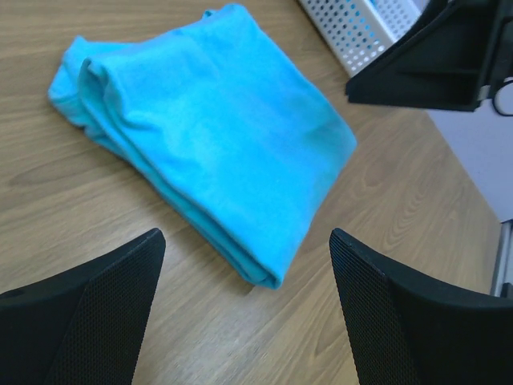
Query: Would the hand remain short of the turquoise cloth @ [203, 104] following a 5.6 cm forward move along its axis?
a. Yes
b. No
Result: a
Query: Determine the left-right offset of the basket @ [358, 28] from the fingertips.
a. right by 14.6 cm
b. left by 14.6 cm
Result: a
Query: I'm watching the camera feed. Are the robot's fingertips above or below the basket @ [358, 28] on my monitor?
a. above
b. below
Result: b
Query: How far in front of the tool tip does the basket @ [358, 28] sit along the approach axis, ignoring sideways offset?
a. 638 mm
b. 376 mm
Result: b
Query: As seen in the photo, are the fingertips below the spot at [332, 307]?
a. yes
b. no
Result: b
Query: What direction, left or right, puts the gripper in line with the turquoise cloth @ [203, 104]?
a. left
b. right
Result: a
